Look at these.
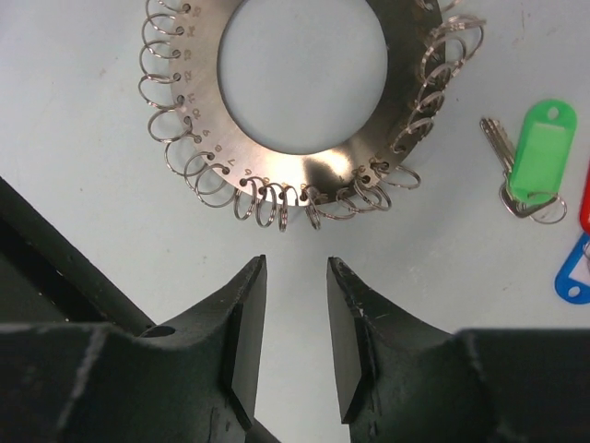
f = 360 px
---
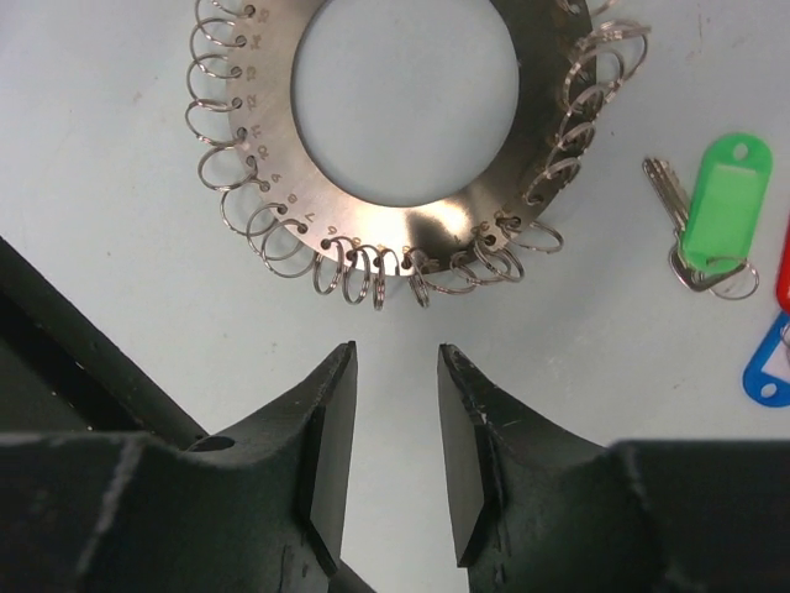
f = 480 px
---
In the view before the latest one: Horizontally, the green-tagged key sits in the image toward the right.
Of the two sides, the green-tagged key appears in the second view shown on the right.
